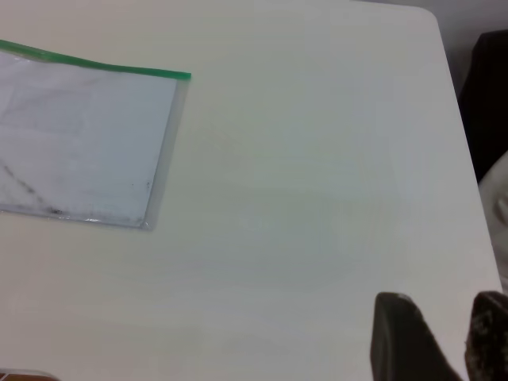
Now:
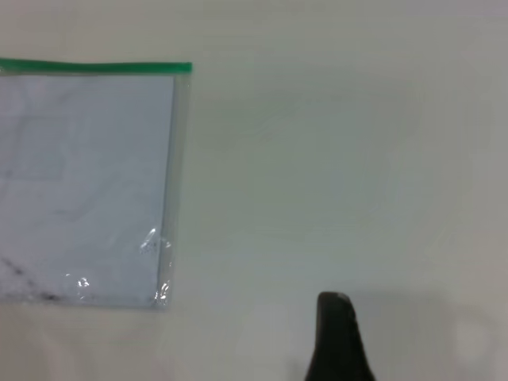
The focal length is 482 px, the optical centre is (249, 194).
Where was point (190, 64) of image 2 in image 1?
[189, 74]
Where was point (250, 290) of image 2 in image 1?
[221, 220]
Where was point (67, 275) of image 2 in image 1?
[72, 197]
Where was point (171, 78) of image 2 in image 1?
[174, 80]
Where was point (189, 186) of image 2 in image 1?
[179, 148]
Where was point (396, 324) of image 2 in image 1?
[332, 252]
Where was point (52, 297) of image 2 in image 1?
[57, 211]
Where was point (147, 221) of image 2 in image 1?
[143, 167]
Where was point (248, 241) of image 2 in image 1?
[222, 188]
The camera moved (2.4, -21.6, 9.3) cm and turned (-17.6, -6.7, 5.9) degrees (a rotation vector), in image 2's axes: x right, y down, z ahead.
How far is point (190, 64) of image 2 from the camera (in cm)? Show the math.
In image 1: (189, 74)
Lens distortion: small
With the camera's turn undone = (189, 74) rotated by (17.6, 6.7, -5.9) degrees = (220, -95)
Disparity in y = -95 - 64 = -159 px
Pixels from centre = -95 - 194 = -289 px
Depth = (focal length * move down - pixels from centre * move ahead) / disparity = (482 * (-21.6) - (-289) * 9.3) / (-159) = (-10411.2 - (-2687.7)) / (-159) = -7723.5 / (-159) = 48.6 cm
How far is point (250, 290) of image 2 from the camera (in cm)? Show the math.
In image 1: (221, 220)
Lens distortion: small
With the camera's turn undone = (221, 220) rotated by (17.6, 6.7, -5.9) degrees = (273, 69)
Disparity in y = 69 - 290 = -221 px
Pixels from centre = 69 - 194 = -125 px
Depth = (focal length * move down - pixels from centre * move ahead) / disparity = (482 * (-21.6) - (-125) * 9.3) / (-221) = (-10411.2 - (-1162.5)) / (-221) = -9248.7 / (-221) = 41.8 cm
